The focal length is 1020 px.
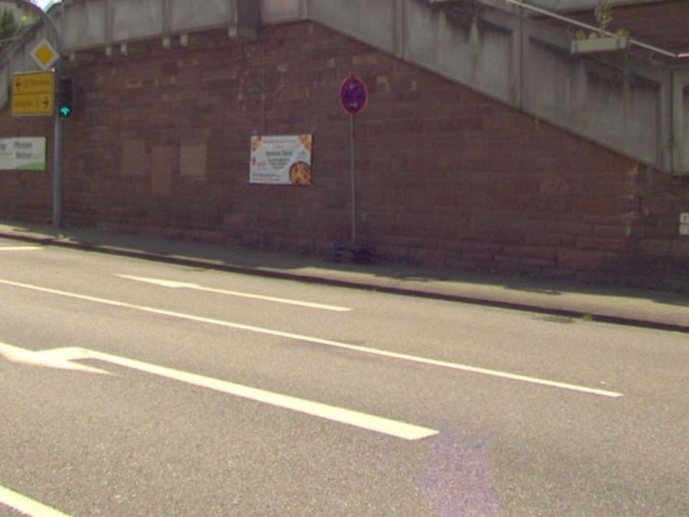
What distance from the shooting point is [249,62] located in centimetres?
1865

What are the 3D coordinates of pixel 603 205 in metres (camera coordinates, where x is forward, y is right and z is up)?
(13.53, 3.37, 0.69)

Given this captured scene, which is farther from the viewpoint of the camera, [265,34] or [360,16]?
[265,34]

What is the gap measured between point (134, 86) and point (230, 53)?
342 cm

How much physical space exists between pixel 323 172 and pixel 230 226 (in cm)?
275

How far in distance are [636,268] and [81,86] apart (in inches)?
563

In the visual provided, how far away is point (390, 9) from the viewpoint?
15875 millimetres

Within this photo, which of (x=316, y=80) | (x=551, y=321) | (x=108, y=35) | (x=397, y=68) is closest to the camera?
(x=551, y=321)

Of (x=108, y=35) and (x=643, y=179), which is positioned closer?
(x=643, y=179)

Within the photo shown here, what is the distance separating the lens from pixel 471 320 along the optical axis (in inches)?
453

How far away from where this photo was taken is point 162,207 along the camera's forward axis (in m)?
20.9

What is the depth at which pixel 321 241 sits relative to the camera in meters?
17.4

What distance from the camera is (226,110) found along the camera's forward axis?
1929 cm

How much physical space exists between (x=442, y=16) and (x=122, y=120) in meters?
9.27

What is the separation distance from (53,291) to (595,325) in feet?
22.0

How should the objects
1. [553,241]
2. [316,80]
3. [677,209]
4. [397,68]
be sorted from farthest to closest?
1. [316,80]
2. [397,68]
3. [553,241]
4. [677,209]

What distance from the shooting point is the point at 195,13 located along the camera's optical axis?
18742mm

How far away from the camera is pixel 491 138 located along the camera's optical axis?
14.8 m

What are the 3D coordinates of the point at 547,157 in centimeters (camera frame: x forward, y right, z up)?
(1415, 278, 137)

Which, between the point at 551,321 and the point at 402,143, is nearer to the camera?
the point at 551,321

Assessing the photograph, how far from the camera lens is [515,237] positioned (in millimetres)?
14628

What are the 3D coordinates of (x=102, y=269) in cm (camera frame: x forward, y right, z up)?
(1713, -408, -17)

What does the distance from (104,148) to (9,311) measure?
1217 centimetres
